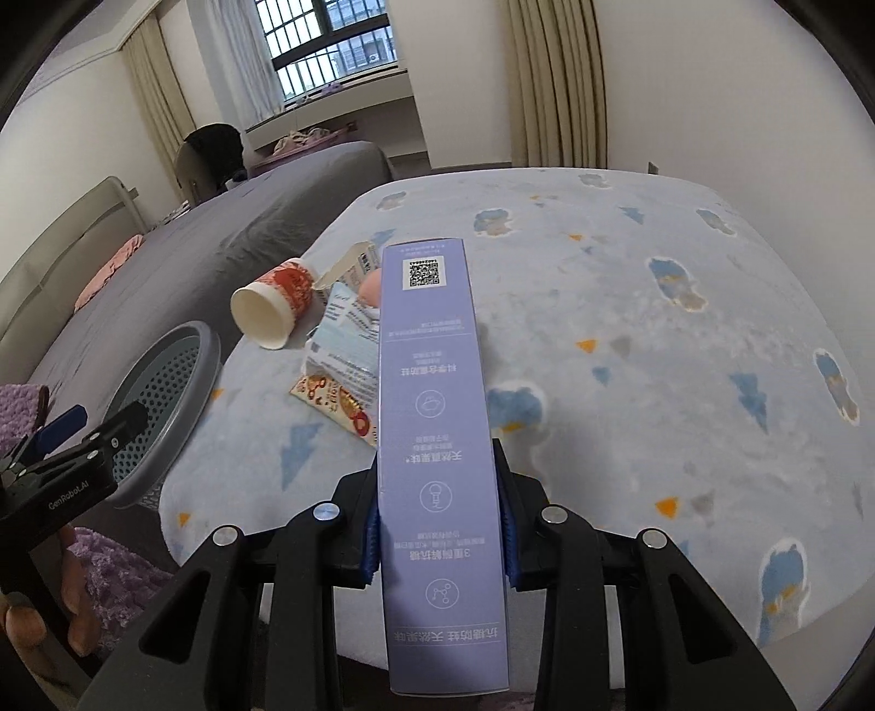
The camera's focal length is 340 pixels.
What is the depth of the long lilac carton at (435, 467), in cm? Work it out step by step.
Real size ≈ 3.2 cm
Edge pixels: (377, 471), (495, 464)
Apparent size = √((495 − 377)² + (471 − 464)²) = 118 px
Distance = focal length × real size / apparent size = 340 × 3.2 / 118 = 9.2 cm
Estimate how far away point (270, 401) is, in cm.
26.5
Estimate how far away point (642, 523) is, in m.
0.15
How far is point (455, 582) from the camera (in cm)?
7.4
